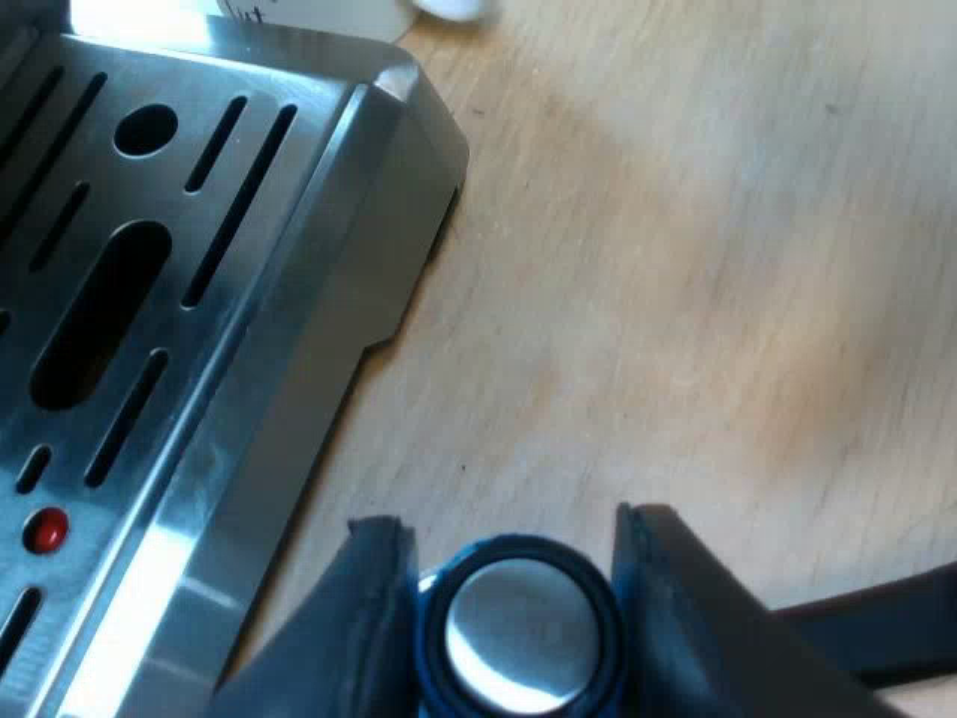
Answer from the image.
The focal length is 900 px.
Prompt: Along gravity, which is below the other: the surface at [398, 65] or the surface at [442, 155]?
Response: surface at [442, 155]

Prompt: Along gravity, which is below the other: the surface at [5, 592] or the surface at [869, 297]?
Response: surface at [869, 297]

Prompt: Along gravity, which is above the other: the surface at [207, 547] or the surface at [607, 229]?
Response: surface at [207, 547]

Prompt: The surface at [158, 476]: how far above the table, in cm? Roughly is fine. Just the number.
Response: 6

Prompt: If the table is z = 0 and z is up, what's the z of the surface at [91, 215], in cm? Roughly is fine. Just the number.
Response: 6

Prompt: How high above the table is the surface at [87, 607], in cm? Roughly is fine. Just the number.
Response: 6

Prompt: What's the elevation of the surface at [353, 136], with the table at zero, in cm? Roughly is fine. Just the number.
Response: 6

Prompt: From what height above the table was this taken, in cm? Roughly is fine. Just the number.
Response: 24

